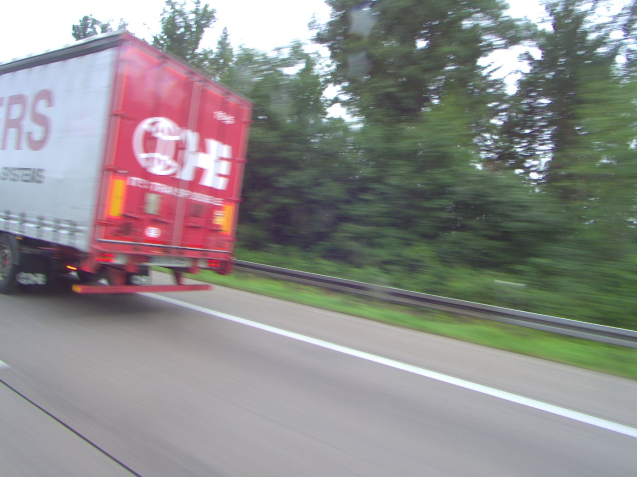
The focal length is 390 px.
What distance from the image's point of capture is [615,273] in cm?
1089

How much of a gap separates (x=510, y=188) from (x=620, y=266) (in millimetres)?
4360

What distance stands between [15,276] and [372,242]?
1159 cm

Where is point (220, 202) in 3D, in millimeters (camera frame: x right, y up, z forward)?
(-1537, 542, 6287)

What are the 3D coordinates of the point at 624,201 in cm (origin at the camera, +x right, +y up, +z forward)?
(922, 107, 1156)

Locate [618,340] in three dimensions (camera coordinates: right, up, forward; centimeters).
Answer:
(554, -181, 702)

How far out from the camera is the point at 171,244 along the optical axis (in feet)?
18.2

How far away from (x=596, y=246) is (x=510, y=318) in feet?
25.6

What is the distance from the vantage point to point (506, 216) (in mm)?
13707

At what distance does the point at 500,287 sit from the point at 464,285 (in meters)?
1.02

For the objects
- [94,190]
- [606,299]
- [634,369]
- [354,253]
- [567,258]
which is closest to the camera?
[94,190]

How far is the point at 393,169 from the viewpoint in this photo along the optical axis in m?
17.7

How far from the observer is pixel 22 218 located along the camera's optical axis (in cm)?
640

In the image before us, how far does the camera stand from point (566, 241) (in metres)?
14.4

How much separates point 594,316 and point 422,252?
5.55m

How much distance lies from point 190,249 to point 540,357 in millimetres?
6542

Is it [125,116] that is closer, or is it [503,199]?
[125,116]

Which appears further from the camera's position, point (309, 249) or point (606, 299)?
point (309, 249)

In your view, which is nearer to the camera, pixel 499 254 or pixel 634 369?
pixel 634 369

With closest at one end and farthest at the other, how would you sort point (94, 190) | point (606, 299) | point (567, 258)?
point (94, 190) → point (606, 299) → point (567, 258)

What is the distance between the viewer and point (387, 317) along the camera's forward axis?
29.9 ft

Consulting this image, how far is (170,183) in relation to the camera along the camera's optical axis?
5.38 meters

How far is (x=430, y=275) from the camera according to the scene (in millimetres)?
13579
